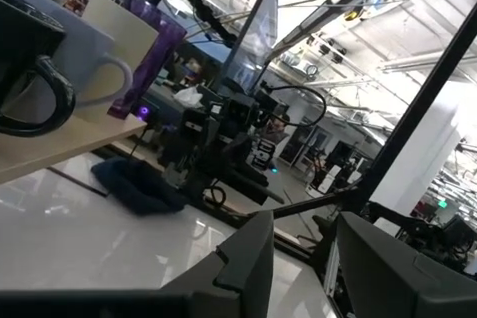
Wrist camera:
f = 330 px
* **lateral correction for the handle located at (51, 76):** left by 0.15 metres
* **the handle located at (51, 76) distance along gripper axis:** 0.11 metres
